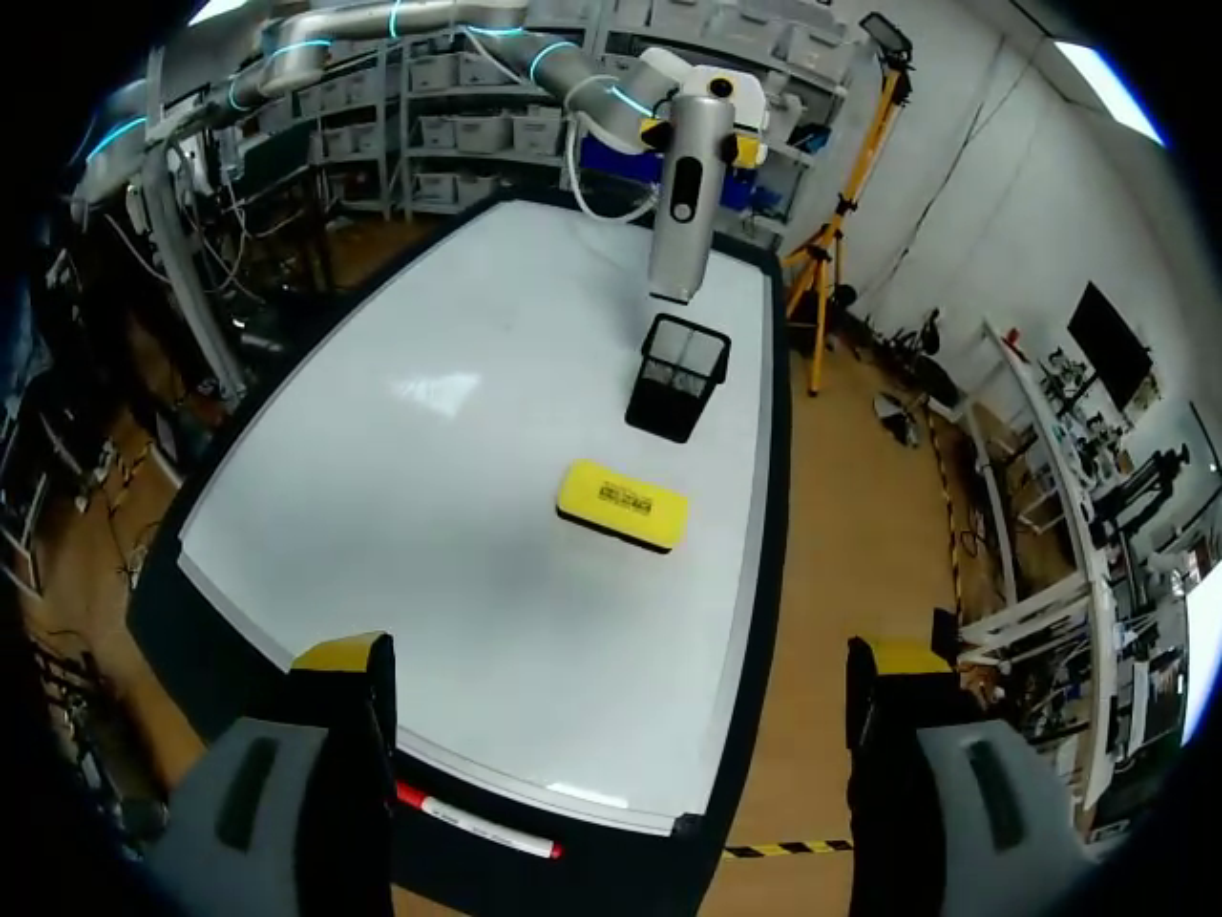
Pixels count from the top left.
(1) Would you mind estimating how wide the yellow eraser at x=625, y=507 is?
A) 0.053 metres
B) 0.028 metres
Solution: A) 0.053 metres
(2) What distance separates the yellow eraser at x=625, y=507 from the camera?
A) 0.160 metres
B) 0.340 metres
Solution: B) 0.340 metres
(3) What is the real-world size of the yellow eraser at x=625, y=507 at its longest?
A) 0.111 metres
B) 0.051 metres
Solution: A) 0.111 metres
